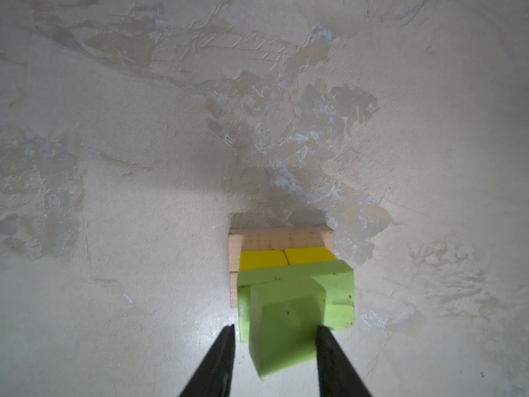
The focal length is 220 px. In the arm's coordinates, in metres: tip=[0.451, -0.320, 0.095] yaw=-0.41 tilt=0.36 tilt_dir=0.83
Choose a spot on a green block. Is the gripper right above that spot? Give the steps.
Green block: pixel (287, 309)
Spot straight below the gripper: (274, 320)
Offset right in the picture ~ 0.005 m
Offset up in the picture ~ 0.006 m
Picture right, in the arm's axes = (cos(yaw), sin(yaw)) = (cos(-0.41), sin(-0.41)) = (0.917, -0.399)
Picture up, in the arm's axes = (-sin(yaw), cos(yaw)) = (0.399, 0.917)
Move = offset right * picture right + offset up * picture up = 0.005 * (0.917, -0.399) + 0.006 * (0.399, 0.917) = (0.007, 0.004) m
Goal = tip + move = (0.451, -0.320) + (0.007, 0.004) = (0.458, -0.316) m
Length of the move = sqrt(0.007**2 + 0.004**2) = 0.008 m
Lined up (within 0.02 m)? 0.008 < 0.02, so yes
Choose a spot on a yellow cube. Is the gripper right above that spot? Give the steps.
Yellow cube: pixel (298, 255)
Spot straight below the gripper: (274, 320)
Offset right in the picture ~ 0.022 m
Offset up in the picture ~ 0.006 m
Picture right, in the arm's axes = (cos(yaw), sin(yaw)) = (cos(-0.41), sin(-0.41)) = (0.917, -0.399)
Picture up, in the arm's axes = (-sin(yaw), cos(yaw)) = (0.399, 0.917)
Move = offset right * picture right + offset up * picture up = 0.022 * (0.917, -0.399) + 0.006 * (0.399, 0.917) = (0.023, -0.003) m
Goal = tip + move = (0.451, -0.320) + (0.023, -0.003) = (0.474, -0.323) m
Length of the move = sqrt(0.023**2 + (-0.003)**2) = 0.023 m
Lined up (within 0.02 m)? 0.023 >= 0.02, so no
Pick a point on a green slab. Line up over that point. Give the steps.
Green slab: pixel (333, 275)
Spot straight below the gripper: (274, 320)
Offset right in the picture ~ 0.032 m
Offset up in the picture ~ 0.009 m
Picture right, in the arm's axes = (cos(yaw), sin(yaw)) = (cos(-0.41), sin(-0.41)) = (0.917, -0.399)
Picture up, in the arm's axes = (-sin(yaw), cos(yaw)) = (0.399, 0.917)
Move = offset right * picture right + offset up * picture up = 0.032 * (0.917, -0.399) + 0.009 * (0.399, 0.917) = (0.033, -0.005) m
Goal = tip + move = (0.451, -0.320) + (0.033, -0.005) = (0.484, -0.325) m
Length of the move = sqrt(0.033**2 + (-0.005)**2) = 0.033 m
Already lined up (within 0.02 m)? 0.033 >= 0.02, so no
